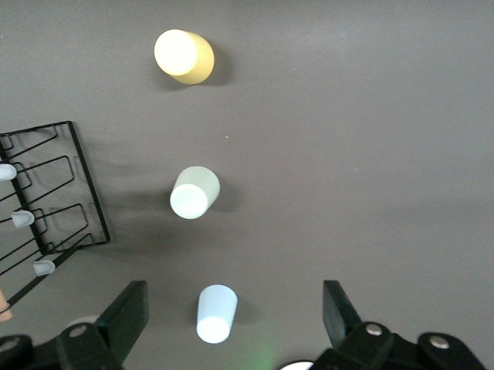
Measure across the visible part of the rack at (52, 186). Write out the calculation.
Physical size ≈ 24.1 cm
Edge pixels: (15, 131), (57, 266)
Size in the image = √((57 - 15)² + (266 - 131)²) = 141 px
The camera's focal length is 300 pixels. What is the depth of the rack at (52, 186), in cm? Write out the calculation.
Depth = focal length × physical size / size in the image = 300 × 24.1 / 141 = 51.3 cm
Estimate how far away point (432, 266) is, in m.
0.58
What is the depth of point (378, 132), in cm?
50.4
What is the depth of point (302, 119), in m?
0.50
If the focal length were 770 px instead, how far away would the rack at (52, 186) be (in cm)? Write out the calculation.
Depth = focal length × physical size / size in the image = 770 × 24.1 / 141 = 131.6 cm
